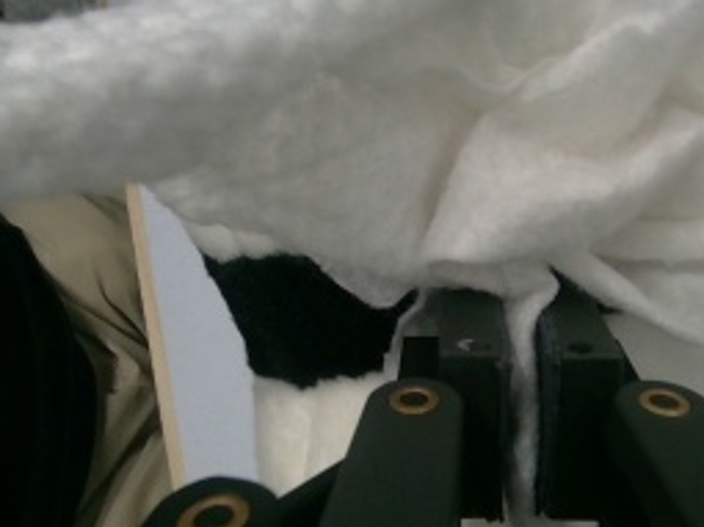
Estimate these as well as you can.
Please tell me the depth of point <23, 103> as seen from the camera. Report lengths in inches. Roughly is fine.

3

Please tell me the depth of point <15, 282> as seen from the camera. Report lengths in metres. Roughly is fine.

0.38

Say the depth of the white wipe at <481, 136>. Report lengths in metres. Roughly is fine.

0.09

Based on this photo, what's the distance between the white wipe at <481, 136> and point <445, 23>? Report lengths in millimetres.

16

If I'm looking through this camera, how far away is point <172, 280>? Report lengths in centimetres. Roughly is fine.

28

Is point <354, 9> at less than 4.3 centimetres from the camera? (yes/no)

No.

